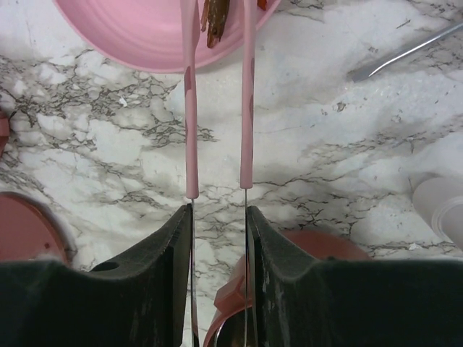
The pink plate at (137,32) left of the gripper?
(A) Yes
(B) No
(A) Yes
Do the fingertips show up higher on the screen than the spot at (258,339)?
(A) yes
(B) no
(A) yes
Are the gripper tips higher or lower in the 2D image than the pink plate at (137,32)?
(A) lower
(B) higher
(A) lower
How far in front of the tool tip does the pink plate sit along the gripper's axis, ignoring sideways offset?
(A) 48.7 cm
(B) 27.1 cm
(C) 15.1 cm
(C) 15.1 cm
